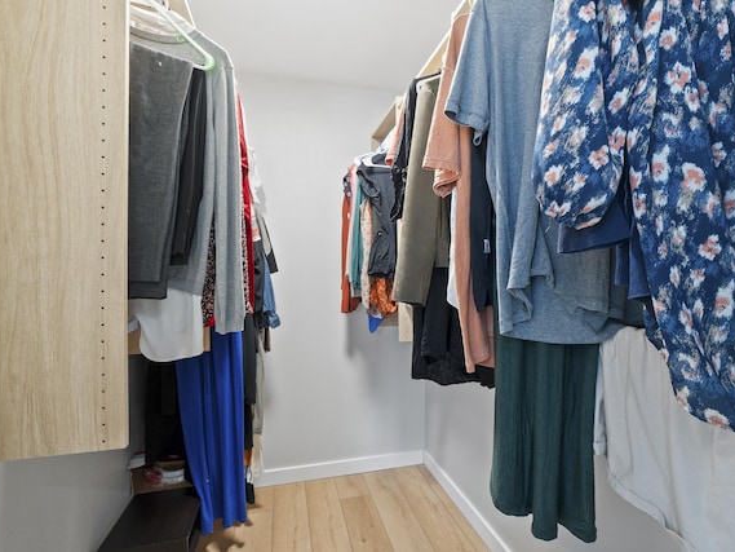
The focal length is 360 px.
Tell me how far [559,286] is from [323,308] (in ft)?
5.51

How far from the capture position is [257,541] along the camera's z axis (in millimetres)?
1674

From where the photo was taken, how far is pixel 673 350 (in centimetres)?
50

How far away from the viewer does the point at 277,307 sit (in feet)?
7.21

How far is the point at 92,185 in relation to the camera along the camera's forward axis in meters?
0.60

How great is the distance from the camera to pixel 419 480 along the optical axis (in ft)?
7.11

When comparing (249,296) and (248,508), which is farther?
(248,508)

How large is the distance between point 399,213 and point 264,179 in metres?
1.23

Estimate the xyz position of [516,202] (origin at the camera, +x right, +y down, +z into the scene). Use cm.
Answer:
(31, -15, 74)

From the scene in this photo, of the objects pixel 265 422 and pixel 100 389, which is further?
pixel 265 422

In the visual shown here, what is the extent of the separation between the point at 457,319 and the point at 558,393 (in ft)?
0.96

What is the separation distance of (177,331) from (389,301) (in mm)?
982

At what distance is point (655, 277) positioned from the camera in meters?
0.49

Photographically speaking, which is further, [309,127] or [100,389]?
[309,127]

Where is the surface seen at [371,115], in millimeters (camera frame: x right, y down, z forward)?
(28, -1019, 2287)

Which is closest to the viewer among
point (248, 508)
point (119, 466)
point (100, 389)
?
point (100, 389)

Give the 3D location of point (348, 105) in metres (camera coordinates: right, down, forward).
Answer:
(-0.12, -1.06, 2.25)

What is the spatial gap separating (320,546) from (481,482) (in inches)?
31.2

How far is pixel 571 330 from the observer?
72 centimetres

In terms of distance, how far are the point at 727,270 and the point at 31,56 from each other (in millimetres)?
1050

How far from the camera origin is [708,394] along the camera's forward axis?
47 cm

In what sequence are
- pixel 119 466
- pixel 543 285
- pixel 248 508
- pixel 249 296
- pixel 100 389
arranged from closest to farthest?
pixel 100 389 < pixel 543 285 < pixel 249 296 < pixel 119 466 < pixel 248 508

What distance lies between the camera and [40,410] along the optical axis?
22.9 inches
